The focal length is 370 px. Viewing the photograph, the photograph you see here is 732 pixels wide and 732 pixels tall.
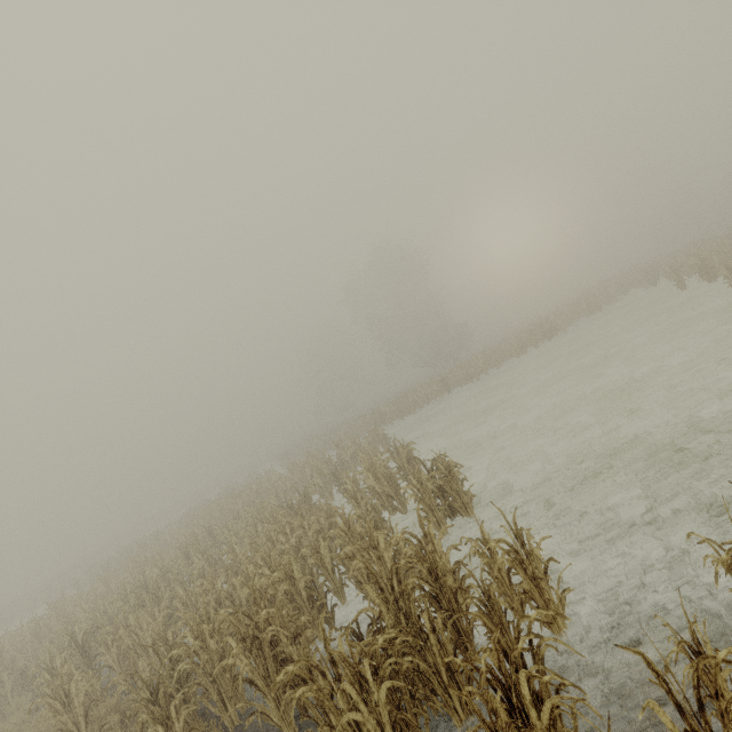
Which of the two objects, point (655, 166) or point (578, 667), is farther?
point (655, 166)

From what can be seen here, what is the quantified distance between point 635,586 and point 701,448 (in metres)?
4.03

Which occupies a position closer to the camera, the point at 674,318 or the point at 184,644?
the point at 184,644

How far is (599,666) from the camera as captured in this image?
4.29 meters

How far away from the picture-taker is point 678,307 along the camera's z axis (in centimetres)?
1969

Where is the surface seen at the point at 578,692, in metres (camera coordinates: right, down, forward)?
(2.39, 3.68, 4.12)

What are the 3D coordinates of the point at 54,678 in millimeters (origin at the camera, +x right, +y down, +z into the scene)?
(-7325, 7352, 8602)

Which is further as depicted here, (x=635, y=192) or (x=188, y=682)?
(x=635, y=192)

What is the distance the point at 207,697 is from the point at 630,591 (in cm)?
708

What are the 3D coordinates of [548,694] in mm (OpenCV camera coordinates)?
(1627, 2932, 3264)

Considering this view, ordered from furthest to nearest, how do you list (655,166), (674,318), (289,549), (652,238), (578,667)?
1. (655,166)
2. (652,238)
3. (674,318)
4. (289,549)
5. (578,667)

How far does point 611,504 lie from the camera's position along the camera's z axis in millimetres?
7086

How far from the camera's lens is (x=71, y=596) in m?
21.5

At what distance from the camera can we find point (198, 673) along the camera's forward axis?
6219 mm

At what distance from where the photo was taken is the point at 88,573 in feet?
96.5

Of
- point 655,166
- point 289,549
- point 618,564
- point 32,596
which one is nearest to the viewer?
point 618,564

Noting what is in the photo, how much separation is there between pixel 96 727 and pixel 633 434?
13386 mm

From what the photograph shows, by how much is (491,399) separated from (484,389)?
13.8ft

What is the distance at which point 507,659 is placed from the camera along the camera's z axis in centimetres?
328

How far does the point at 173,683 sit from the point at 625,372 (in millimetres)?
16284
